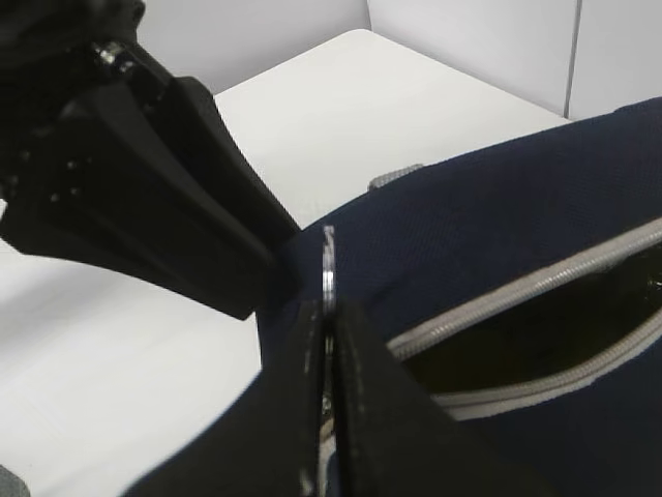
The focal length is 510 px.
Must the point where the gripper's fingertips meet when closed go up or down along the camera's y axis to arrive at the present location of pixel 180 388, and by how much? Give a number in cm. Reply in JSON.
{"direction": "down", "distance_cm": 10.0}

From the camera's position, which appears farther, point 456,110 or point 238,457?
point 456,110

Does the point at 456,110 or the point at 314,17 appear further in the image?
the point at 314,17

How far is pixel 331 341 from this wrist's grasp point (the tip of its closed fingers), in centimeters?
1.8

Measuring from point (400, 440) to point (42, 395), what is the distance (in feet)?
1.473

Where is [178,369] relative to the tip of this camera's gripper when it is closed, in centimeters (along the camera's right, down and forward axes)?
(-12.5, 8.8, 29.4)

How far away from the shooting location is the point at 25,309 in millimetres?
508

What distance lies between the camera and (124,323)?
1.527 feet

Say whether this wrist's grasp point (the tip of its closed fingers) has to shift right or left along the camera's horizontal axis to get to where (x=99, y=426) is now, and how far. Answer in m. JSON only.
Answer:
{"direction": "left", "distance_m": 0.177}

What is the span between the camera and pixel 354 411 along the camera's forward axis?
75 mm

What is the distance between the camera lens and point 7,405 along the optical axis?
0.423 m

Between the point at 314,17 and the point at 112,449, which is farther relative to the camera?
the point at 314,17

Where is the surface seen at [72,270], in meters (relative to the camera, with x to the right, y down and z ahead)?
(-0.274, 0.044, 0.539)

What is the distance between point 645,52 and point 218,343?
0.458 m

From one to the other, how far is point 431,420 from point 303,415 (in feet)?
0.060

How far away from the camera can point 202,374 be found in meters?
0.406

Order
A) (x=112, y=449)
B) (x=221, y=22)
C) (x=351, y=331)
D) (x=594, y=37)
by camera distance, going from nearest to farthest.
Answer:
(x=351, y=331) → (x=112, y=449) → (x=594, y=37) → (x=221, y=22)

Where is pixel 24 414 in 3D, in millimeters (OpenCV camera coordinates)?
(-249, 149, 412)

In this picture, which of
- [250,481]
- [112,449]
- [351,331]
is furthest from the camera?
[112,449]

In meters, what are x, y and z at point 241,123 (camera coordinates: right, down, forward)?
(-0.132, -0.152, 0.730)

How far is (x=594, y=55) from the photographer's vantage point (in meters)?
0.513

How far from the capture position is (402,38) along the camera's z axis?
814 millimetres

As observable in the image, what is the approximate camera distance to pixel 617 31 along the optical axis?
480 millimetres

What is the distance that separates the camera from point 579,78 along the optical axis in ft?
1.775

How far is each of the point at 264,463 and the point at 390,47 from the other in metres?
0.820

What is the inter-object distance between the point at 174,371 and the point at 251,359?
65mm

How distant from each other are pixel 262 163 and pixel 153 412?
34.0cm
